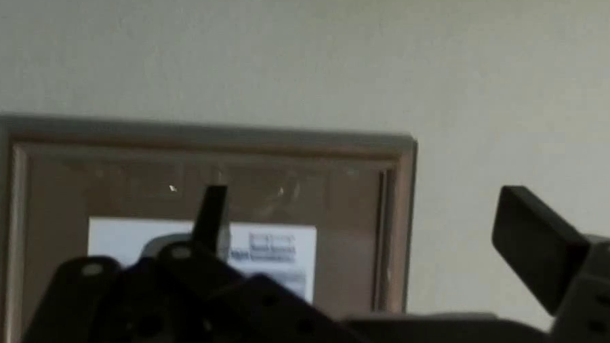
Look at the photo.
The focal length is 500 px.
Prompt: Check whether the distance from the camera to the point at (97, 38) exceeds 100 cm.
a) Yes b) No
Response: b) No

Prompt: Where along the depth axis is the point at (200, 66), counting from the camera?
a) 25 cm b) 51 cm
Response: b) 51 cm

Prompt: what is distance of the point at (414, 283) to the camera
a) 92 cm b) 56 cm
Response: b) 56 cm

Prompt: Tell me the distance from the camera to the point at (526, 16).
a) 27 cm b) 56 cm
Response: b) 56 cm

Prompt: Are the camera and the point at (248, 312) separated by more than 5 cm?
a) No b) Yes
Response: b) Yes

